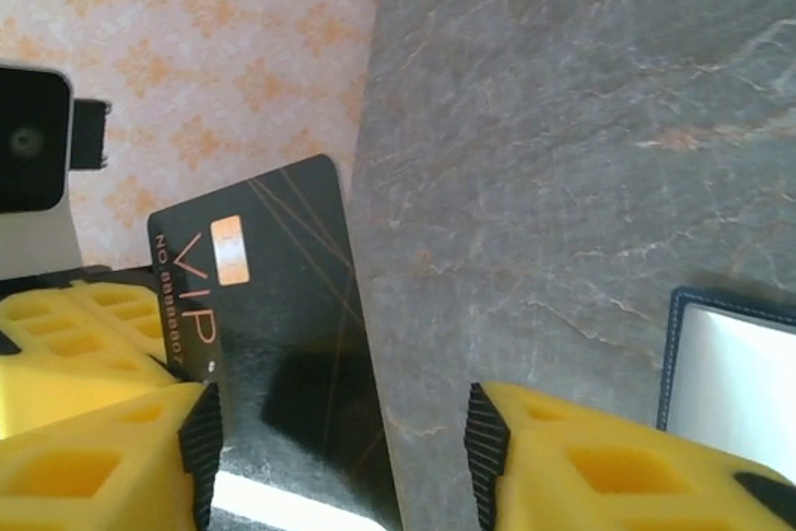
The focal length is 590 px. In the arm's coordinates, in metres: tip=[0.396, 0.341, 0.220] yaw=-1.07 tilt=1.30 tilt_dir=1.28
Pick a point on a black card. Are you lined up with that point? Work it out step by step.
Black card: pixel (253, 256)
Going straight down, the gripper lands at: (345, 408)
Gap right in the image ≈ -0.007 m
Gap up in the image ≈ 0.025 m
Image right, in the arm's axes = (cos(yaw), sin(yaw)) = (cos(-1.07), sin(-1.07)) = (0.480, -0.877)
Image up, in the arm's axes = (-sin(yaw), cos(yaw)) = (0.877, 0.480)
Move = gap right * image right + gap up * image up = -0.007 * (0.480, -0.877) + 0.025 * (0.877, 0.480) = (0.019, 0.018) m
New position = tip + move = (0.396, 0.341) + (0.019, 0.018) = (0.415, 0.359) m
Length of the move = sqrt(0.019^2 + 0.018^2) = 0.026 m
Lined up (within 0.02 m)? 0.026 >= 0.02, so no
